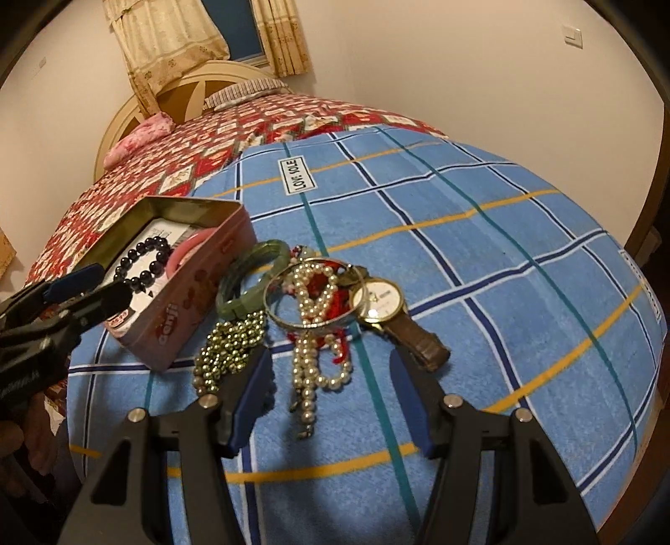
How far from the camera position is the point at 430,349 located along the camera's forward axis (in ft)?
0.404

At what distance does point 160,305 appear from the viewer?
0.144 meters

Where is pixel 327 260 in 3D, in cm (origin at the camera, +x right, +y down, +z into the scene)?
(0.0, -1.9, 18.2)

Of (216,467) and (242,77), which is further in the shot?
(242,77)

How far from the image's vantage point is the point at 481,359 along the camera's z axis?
4.97 inches

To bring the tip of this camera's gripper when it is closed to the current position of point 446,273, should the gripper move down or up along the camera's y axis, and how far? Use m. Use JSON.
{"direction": "up", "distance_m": 0.046}

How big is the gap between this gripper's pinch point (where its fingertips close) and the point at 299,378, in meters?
0.026

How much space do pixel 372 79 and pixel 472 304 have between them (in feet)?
7.346

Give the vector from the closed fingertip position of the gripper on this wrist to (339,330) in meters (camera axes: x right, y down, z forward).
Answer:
(0.006, -0.010, 0.024)

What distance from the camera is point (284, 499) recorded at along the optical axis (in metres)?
0.095

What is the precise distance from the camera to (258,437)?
12.1 centimetres

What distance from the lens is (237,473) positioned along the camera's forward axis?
10.6 cm

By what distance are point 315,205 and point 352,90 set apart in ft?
8.045

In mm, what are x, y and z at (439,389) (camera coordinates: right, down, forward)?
(39, 36, 77)

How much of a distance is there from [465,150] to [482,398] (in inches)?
12.77

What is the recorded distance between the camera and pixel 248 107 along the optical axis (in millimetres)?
1164

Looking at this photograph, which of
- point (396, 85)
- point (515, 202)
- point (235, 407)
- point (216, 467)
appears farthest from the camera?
point (396, 85)

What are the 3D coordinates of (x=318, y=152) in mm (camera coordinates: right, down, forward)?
(-12, -197, 342)

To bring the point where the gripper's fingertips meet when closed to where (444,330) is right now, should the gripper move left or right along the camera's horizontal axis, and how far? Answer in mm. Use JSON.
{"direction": "right", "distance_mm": 71}

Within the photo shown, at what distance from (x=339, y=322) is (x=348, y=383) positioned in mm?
36

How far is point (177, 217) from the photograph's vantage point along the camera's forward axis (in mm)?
273

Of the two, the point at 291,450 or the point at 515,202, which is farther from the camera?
the point at 515,202

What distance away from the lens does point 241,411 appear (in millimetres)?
70

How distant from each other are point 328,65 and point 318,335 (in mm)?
2553

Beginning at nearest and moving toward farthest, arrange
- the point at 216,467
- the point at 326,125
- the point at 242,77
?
the point at 216,467
the point at 326,125
the point at 242,77

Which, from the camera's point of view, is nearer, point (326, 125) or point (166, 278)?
point (166, 278)

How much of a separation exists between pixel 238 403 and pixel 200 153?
25.28 inches
